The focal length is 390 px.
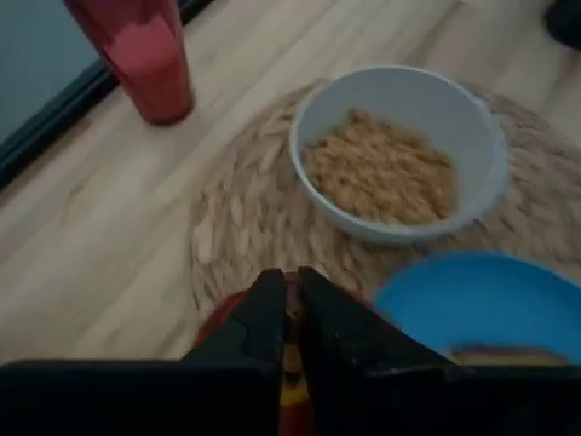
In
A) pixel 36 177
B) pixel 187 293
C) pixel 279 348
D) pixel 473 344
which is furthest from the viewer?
pixel 36 177

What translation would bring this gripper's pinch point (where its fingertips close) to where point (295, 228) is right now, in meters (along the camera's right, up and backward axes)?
(0.003, 0.011, -0.243)

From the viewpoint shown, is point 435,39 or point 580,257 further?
point 435,39

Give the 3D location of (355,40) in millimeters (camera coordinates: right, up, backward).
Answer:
(75, 209, -471)

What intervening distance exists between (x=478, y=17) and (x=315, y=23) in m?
0.194

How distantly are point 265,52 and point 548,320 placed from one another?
0.383 m

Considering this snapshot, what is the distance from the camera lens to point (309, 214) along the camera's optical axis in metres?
0.358

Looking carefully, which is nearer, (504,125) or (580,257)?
(580,257)

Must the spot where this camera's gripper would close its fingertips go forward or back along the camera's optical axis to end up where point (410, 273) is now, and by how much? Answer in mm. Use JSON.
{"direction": "forward", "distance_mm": 192}

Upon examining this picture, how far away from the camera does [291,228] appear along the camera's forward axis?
352mm

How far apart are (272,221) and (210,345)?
0.960 ft

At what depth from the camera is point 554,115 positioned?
42.0cm

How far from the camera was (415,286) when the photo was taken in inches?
11.99

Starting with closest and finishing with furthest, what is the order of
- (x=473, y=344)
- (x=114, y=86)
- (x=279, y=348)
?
(x=279, y=348) < (x=473, y=344) < (x=114, y=86)

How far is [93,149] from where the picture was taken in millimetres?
399

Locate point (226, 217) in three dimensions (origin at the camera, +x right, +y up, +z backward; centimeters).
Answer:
(-5.9, 0.0, -35.5)

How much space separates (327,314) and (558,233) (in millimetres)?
354

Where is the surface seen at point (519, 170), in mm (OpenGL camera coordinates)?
(212, 44, -380)

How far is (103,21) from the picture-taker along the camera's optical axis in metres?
0.290

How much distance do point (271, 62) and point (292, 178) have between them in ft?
0.545

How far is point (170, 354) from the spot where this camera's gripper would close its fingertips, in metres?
0.243

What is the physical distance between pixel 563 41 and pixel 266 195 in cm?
38.0

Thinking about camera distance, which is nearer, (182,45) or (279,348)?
(279,348)

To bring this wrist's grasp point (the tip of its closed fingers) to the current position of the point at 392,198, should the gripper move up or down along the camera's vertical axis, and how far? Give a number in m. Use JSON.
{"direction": "up", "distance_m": 0.035}

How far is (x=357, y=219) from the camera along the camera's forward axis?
0.891ft

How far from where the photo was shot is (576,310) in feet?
0.970

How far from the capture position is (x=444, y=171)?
335mm
